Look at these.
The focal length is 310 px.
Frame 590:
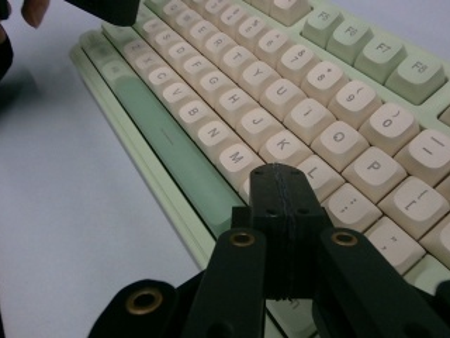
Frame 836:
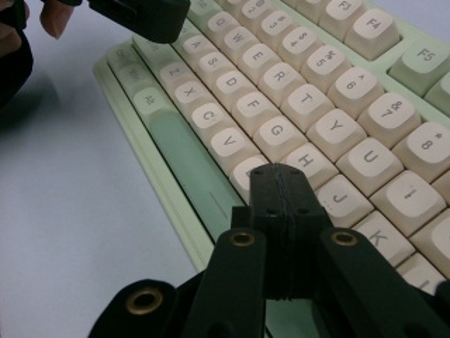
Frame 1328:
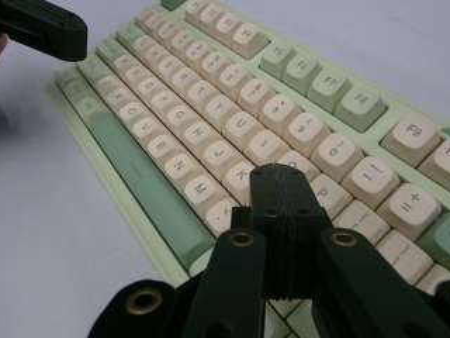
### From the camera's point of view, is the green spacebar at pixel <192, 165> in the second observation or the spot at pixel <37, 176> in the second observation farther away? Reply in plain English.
The spot at pixel <37, 176> in the second observation is more distant.

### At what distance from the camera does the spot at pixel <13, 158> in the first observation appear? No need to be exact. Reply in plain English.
22 cm or so.

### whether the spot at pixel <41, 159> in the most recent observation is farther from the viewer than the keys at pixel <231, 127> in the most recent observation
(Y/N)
Y

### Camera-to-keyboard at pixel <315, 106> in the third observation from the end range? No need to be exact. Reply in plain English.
14 cm, roughly.

